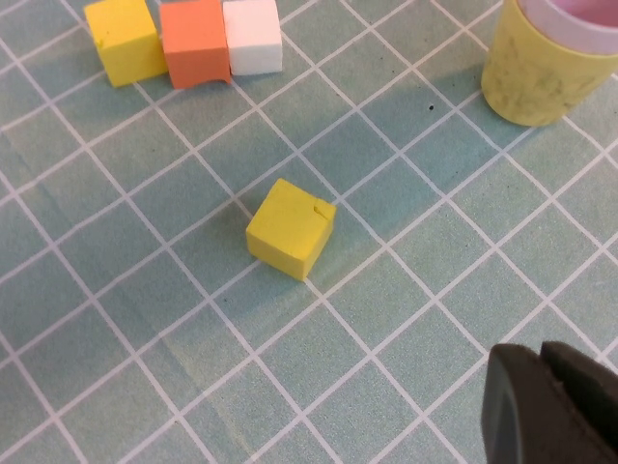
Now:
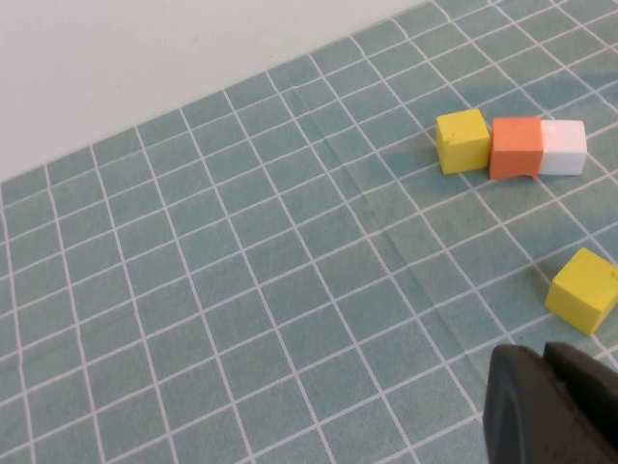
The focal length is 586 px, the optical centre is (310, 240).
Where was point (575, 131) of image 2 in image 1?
[267, 15]
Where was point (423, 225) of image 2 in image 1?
[92, 166]
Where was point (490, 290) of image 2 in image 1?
[184, 243]
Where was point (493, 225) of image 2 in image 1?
[184, 153]
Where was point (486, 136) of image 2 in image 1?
[152, 32]
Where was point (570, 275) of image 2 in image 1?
[264, 219]
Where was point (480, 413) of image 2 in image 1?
[181, 412]
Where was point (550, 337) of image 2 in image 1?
[259, 293]
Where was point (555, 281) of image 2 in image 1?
[249, 230]
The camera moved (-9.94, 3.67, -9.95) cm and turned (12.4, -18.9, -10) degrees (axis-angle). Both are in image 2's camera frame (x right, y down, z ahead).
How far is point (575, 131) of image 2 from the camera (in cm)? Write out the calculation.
Match in image 1: (267, 15)
Lens distortion: small
Corrected for the turn = (267, 15) rotated by (-12.4, 18.9, 10) degrees = (489, 159)
Parallax in x = 489 − 575 = -86 px
Pixels from centre = 489 − 310 = 179 px
Depth = (focal length × move right − pixels from centre × move ahead) ÷ parallax = (586 × (-9.94) − 179 × (-9.95)) ÷ (-86) = (-5824.84 − (-1781.05)) ÷ (-86) = -4043.79 ÷ (-86) = 47.0 cm
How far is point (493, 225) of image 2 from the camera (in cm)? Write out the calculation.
Match in image 1: (184, 153)
Lens distortion: small
Corrected for the turn = (184, 153) rotated by (-12.4, 18.9, 10) degrees = (385, 278)
Parallax in x = 385 − 493 = -108 px
Pixels from centre = 385 − 310 = 75 px
Depth = (focal length × move right − pixels from centre × move ahead) ÷ parallax = (586 × (-9.94) − 75 × (-9.95)) ÷ (-108) = (-5824.84 − (-746.25)) ÷ (-108) = -5078.59 ÷ (-108) = 47.0 cm
